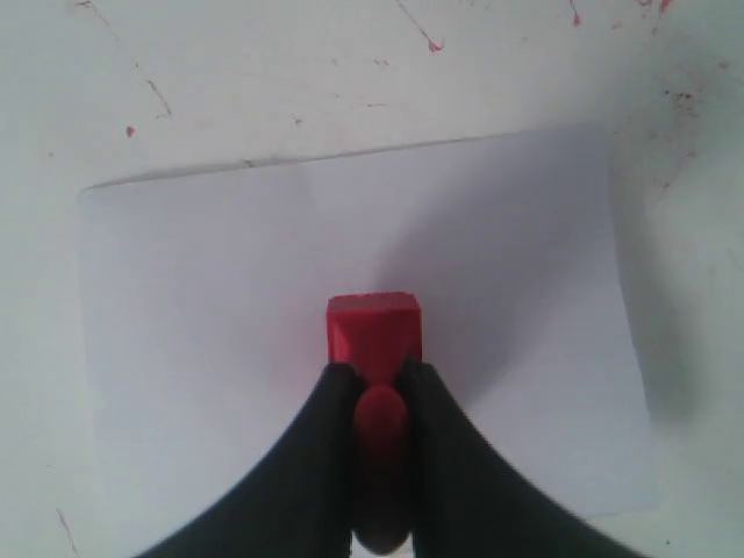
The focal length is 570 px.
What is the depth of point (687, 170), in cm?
16.2
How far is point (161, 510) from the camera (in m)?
0.160
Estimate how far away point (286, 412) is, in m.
0.160
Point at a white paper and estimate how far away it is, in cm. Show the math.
Location: (209, 291)
Edges: (91, 382), (624, 316)
Size in pixels = sqrt((624 - 91)^2 + (382 - 316)^2) = 537 px
Actual size: about 15.0 cm
Distance = focal length * actual size / size in pixels = 570 * 15.0 / 537 = 15.9 cm
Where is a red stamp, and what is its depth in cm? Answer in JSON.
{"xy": [372, 330], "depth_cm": 11.6}
